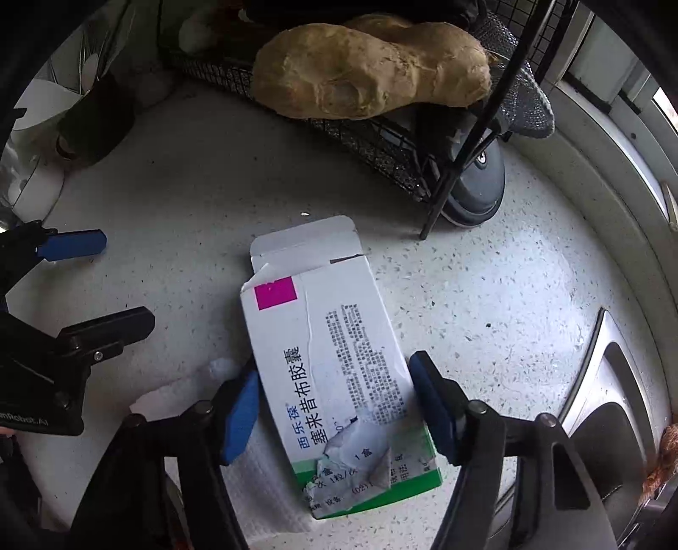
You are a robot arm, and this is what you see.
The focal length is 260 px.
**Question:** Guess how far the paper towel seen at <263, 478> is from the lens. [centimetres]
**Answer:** 9.5 centimetres

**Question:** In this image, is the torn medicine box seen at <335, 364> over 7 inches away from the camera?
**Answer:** No

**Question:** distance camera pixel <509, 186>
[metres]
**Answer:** 0.153 metres

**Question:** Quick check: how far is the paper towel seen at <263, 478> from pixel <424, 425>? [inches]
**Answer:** 3.2 inches

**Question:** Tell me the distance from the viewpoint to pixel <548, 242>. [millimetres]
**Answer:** 139 millimetres

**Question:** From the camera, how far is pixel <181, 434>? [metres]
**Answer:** 0.059 metres

